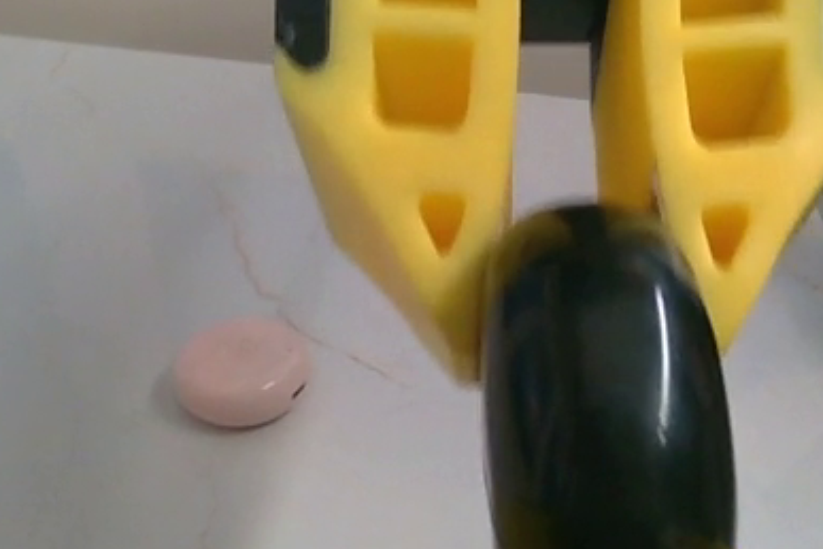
Question: If I'm looking through this camera, how far away is the pale pink disc seen at (x=241, y=373)? Give it in mm.
Answer: 301 mm.

Question: Edge to edge, how wide is the pale pink disc seen at (x=241, y=373)? Give it in mm.
Answer: 49 mm.

